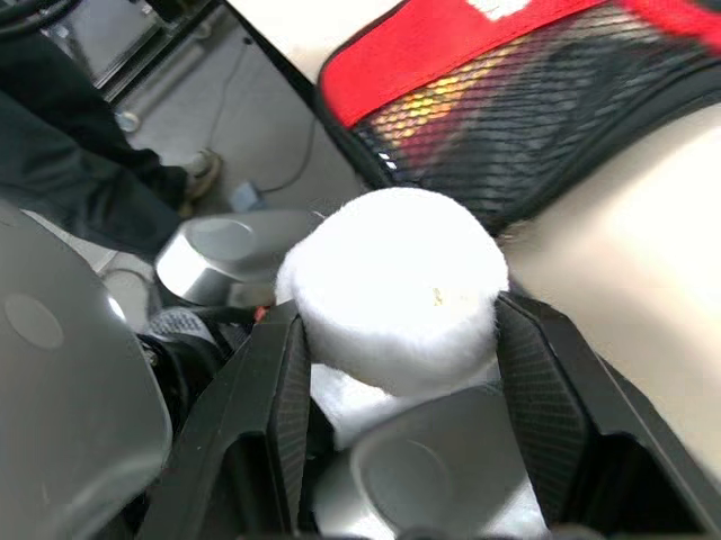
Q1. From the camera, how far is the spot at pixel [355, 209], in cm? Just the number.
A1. 9.9

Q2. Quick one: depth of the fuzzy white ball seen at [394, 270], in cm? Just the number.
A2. 8.9

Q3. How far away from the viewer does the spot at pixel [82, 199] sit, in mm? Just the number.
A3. 863

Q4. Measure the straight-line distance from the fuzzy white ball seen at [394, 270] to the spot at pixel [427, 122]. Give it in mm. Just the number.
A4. 109

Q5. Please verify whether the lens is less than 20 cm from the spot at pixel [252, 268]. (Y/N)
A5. N.

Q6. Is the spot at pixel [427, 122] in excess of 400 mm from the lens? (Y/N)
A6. N.

